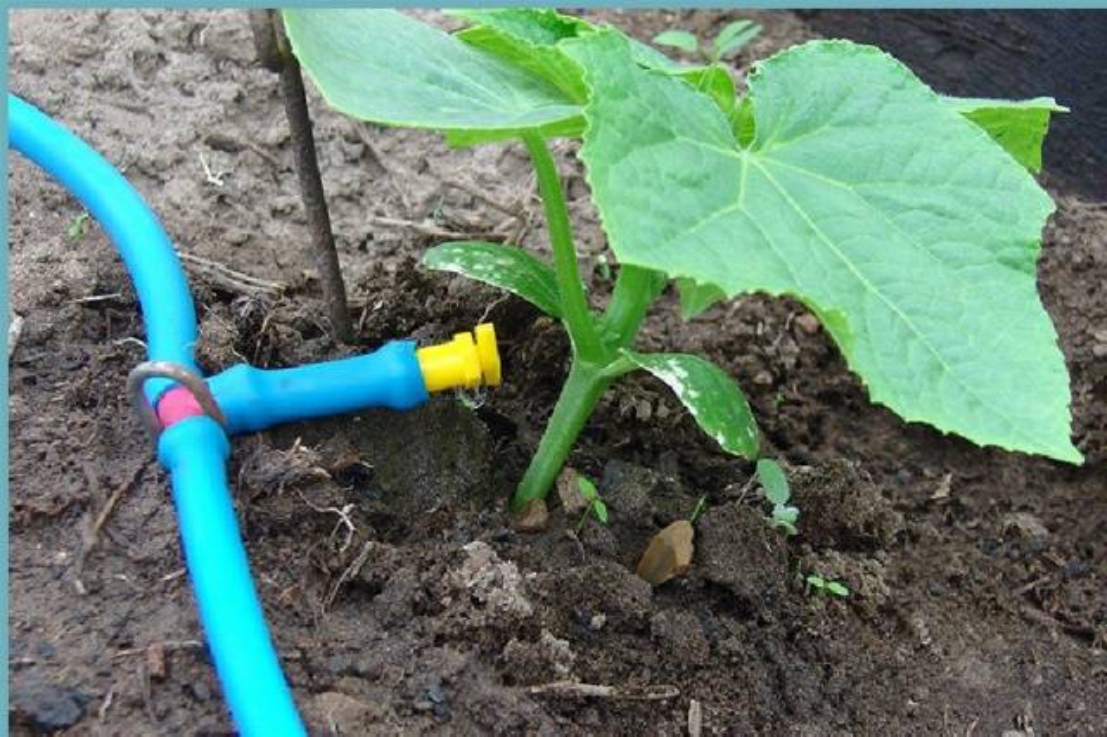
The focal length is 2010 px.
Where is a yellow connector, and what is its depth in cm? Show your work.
Pixel: (462, 360)
Opposite edges: (422, 372), (499, 350)
Size in the image = √((499 - 422)² + (372 - 350)²) = 80 px
Physical size ≈ 1.7 cm
Depth = focal length · physical size / size in the image = 2010 · 1.7 / 80 = 42.7 cm
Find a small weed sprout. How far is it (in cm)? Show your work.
Pixel: (718, 45)
Opposite edges: (654, 42), (756, 37)
Size in the image = √((756 - 654)² + (42 - 37)²) = 102 px
Physical size ≈ 3.0 cm
Depth = focal length · physical size / size in the image = 2010 · 3.0 / 102 = 59.1 cm
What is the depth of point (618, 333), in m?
0.433
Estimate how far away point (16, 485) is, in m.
0.420
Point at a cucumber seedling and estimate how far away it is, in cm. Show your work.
Pixel: (741, 210)
Opposite edges: (291, 44), (1052, 327)
Size in the image = √((1052 - 291)² + (327 - 44)²) = 812 px
Physical size ≈ 15.5 cm
Depth = focal length · physical size / size in the image = 2010 · 15.5 / 812 = 38.4 cm
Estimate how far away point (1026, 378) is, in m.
0.367
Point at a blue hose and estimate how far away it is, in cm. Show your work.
Pixel: (118, 227)
Opposite edges: (14, 96), (198, 372)
Size in the image = √((198 - 14)² + (372 - 96)²) = 332 px
Physical size ≈ 7.6 cm
Depth = focal length · physical size / size in the image = 2010 · 7.6 / 332 = 46.0 cm
